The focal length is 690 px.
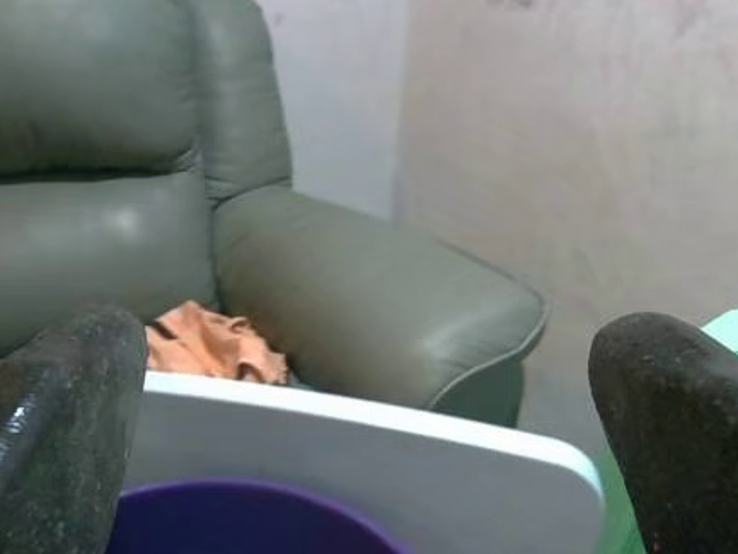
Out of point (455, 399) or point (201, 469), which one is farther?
point (455, 399)

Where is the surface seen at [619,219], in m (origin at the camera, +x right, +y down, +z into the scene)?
(0.348, -0.080, 1.004)

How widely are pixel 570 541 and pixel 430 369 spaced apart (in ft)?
1.095

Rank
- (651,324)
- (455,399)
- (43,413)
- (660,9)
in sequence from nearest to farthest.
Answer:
(43,413)
(651,324)
(455,399)
(660,9)

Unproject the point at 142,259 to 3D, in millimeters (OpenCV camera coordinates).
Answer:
(-321, -24, 956)

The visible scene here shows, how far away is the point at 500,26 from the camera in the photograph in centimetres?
117.6

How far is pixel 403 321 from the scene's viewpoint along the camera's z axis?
791 millimetres

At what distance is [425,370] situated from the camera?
74.6 centimetres

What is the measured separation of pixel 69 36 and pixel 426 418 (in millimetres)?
760

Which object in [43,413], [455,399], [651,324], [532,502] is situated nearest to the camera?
[43,413]

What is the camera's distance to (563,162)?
1.084 metres

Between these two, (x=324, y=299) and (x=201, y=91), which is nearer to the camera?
(x=324, y=299)

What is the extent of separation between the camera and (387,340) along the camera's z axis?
2.570 feet

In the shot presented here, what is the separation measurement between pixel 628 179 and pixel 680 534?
0.974 metres

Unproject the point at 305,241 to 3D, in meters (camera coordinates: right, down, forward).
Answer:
(-0.085, -0.047, 0.917)

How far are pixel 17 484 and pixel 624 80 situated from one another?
1.029 metres

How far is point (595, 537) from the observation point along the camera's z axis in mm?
419

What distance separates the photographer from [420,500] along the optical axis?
17.27 inches

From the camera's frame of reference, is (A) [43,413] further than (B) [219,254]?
No

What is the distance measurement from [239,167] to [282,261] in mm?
237

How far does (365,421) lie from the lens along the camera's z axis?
434mm

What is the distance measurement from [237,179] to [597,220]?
540 mm

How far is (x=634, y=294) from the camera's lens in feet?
3.262
